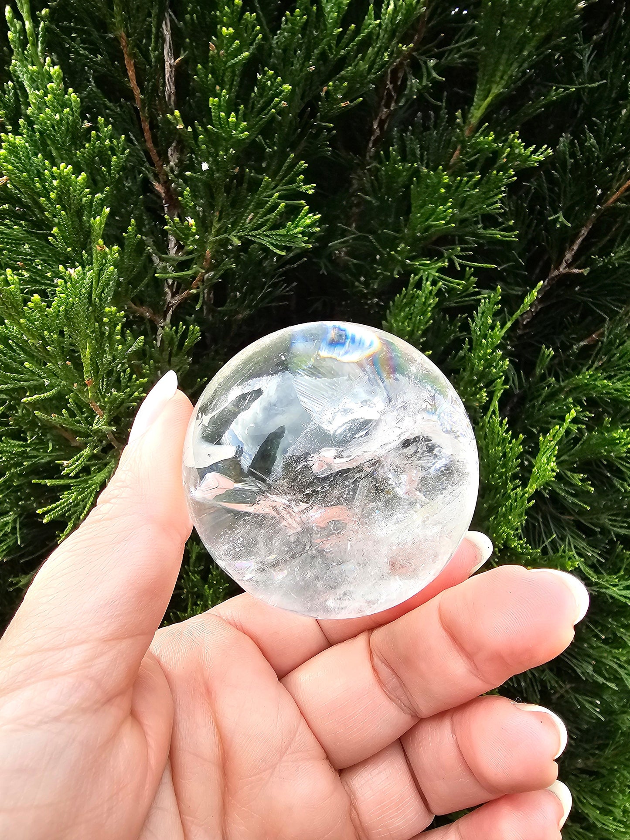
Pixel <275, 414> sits 6 inches from the camera.
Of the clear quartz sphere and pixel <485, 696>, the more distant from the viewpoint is pixel <485, 696>.
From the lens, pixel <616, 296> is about 8 inches away.
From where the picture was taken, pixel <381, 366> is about 6 inches away.
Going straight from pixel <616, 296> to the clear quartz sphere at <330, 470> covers 4 inches.
